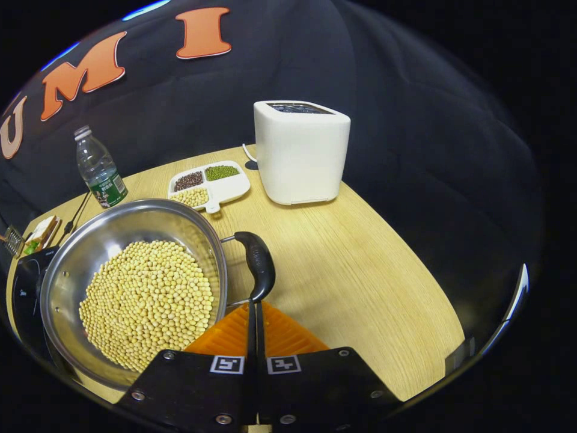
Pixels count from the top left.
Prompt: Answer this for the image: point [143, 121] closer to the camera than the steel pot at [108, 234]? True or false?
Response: false

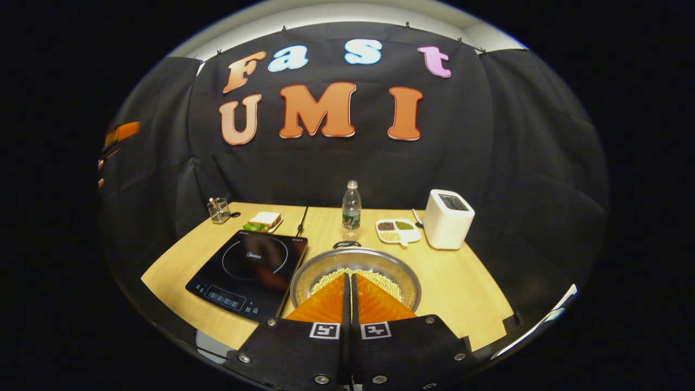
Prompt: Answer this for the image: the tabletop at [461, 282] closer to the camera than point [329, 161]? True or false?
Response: true

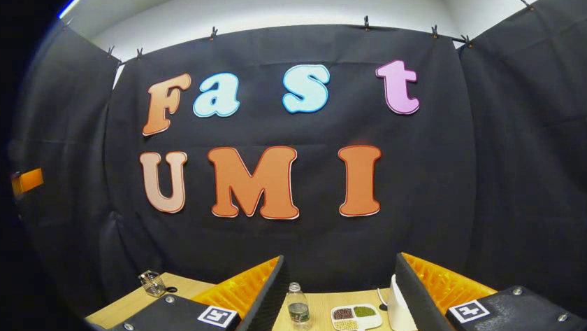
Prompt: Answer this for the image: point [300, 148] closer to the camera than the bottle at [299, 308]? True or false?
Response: false

